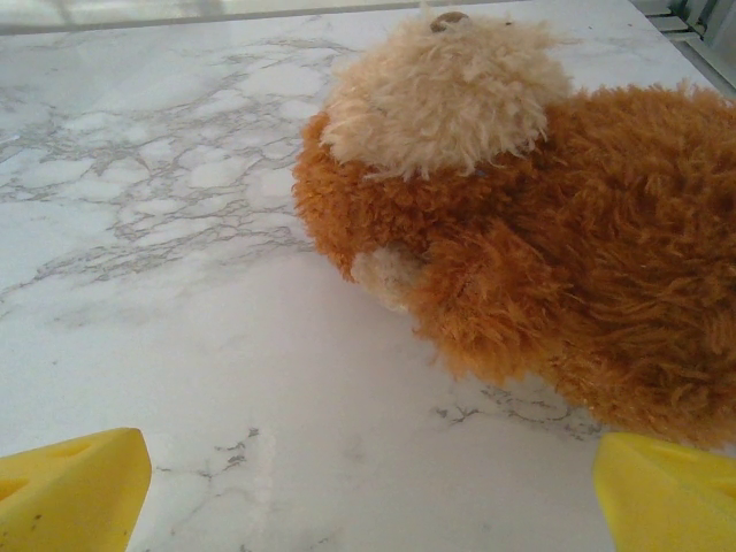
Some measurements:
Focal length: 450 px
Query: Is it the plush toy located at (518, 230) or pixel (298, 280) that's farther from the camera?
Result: pixel (298, 280)
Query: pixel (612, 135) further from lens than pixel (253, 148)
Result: no
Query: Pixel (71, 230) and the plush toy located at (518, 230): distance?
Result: 21.6 centimeters
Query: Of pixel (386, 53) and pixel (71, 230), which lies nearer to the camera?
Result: pixel (386, 53)
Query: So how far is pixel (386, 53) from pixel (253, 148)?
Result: 14.0 centimeters
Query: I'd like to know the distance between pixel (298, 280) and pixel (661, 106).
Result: 14.3 centimeters
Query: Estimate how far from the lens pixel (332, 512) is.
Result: 14.2 centimeters
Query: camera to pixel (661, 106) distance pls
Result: 12.3 centimeters
